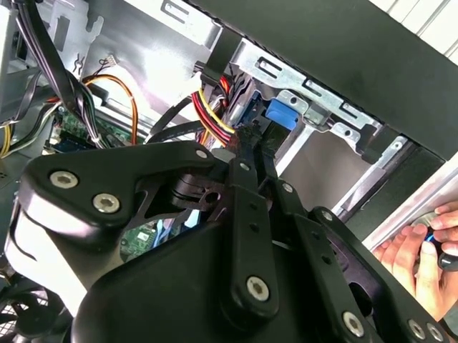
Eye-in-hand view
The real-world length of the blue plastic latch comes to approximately 1.7 centimeters.
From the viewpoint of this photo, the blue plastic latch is 14.7 centimeters away.
